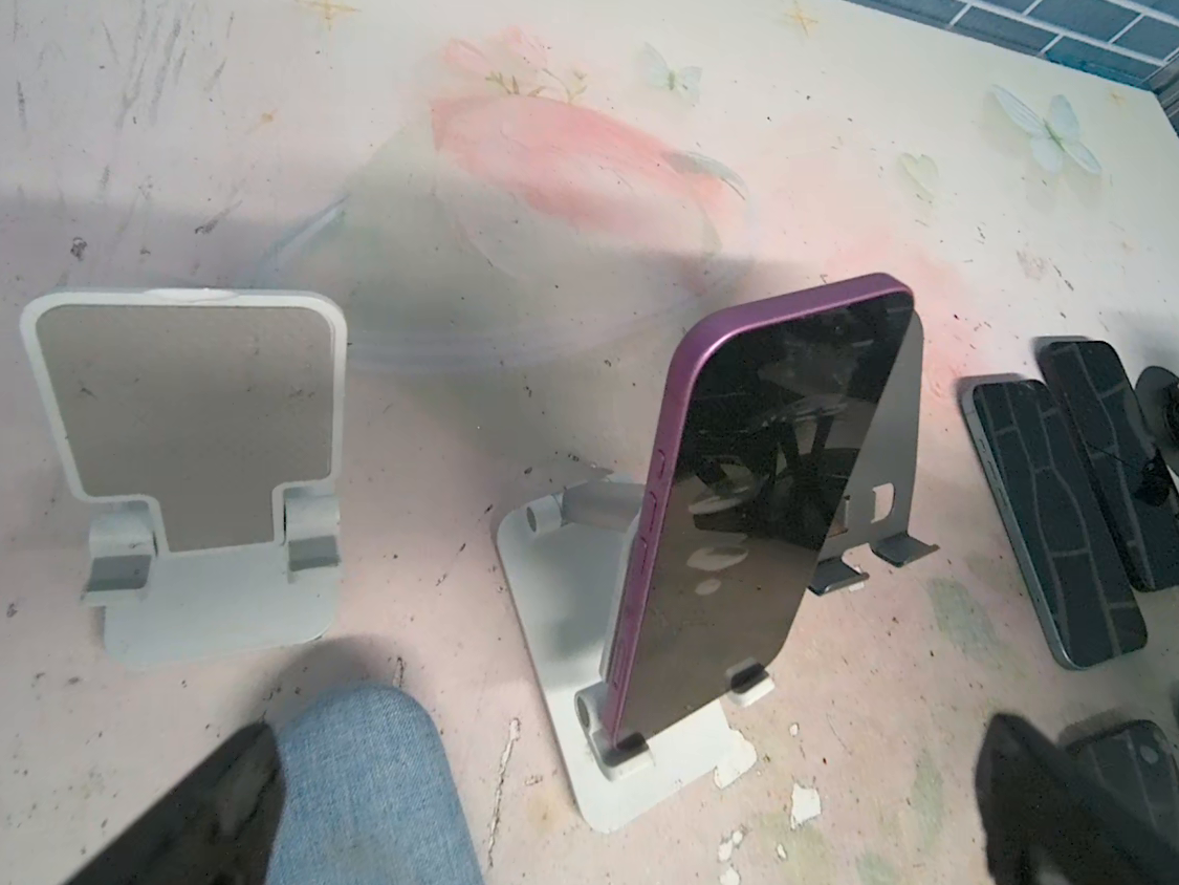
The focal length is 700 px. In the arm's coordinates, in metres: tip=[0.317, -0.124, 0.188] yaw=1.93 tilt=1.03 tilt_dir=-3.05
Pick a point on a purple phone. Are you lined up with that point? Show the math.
Purple phone: pixel (781, 368)
Going straight down, the gripper lands at: (420, 761)
Error right in the image ≈ 0.046 m
Error up in the image ≈ 0.069 m
Image right, in the arm's axes = (cos(yaw), sin(yaw)) = (cos(1.93), sin(1.93)) = (-0.352, 0.936)
Image up, in the arm's axes = (-sin(yaw), cos(yaw)) = (-0.936, -0.352)
Move = error right × image right + error up × image up = 0.046 × (-0.352, 0.936) + 0.069 × (-0.936, -0.352) = (-0.081, 0.019) m
Target = tip + move = (0.317, -0.124) + (-0.081, 0.019) = (0.236, -0.105) m
Distance to move = √((-0.081)² + 0.019²) = 0.083 m
Lined up (within 0.02 m)? 0.083 ≥ 0.02, so no
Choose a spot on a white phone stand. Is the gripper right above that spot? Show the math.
White phone stand: pixel (187, 381)
Going straight down, the gripper lands at: (420, 761)
Error right in the image ≈ -0.078 m
Error up in the image ≈ 0.079 m
Image right, in the arm's axes = (cos(yaw), sin(yaw)) = (cos(1.93), sin(1.93)) = (-0.352, 0.936)
Image up, in the arm's axes = (-sin(yaw), cos(yaw)) = (-0.936, -0.352)
Move = error right × image right + error up × image up = -0.078 × (-0.352, 0.936) + 0.079 × (-0.936, -0.352) = (-0.046, -0.101) m
Target = tip + move = (0.317, -0.124) + (-0.046, -0.101) = (0.271, -0.225) m
Distance to move = √((-0.046)² + (-0.101)²) = 0.111 m
Lined up (within 0.02 m)? 0.111 ≥ 0.02, so no
